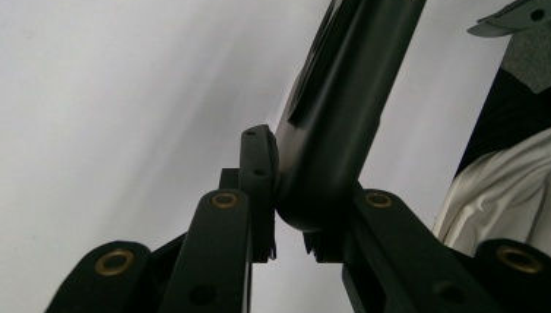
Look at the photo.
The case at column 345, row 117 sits 7.6 cm from the camera.
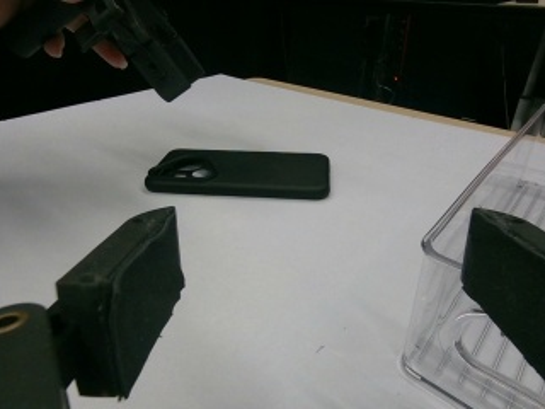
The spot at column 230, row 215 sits 29.7 cm from the camera.
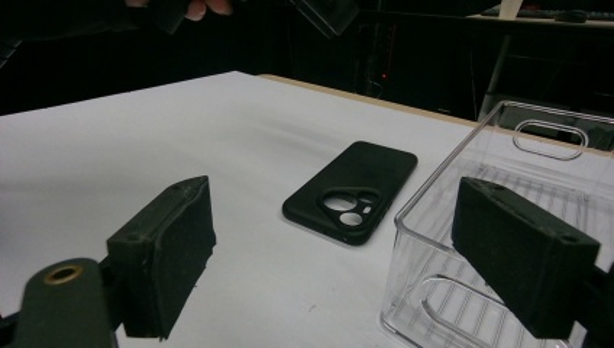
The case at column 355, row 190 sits 28.2 cm from the camera.
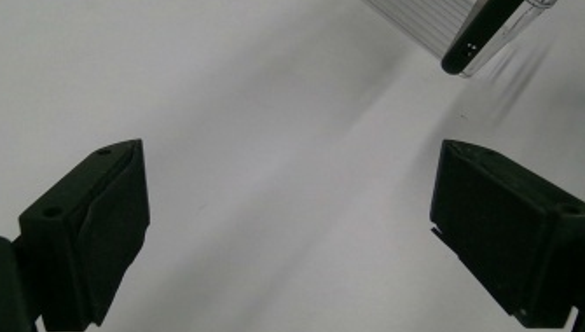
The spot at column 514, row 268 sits 8.0 cm from the camera.
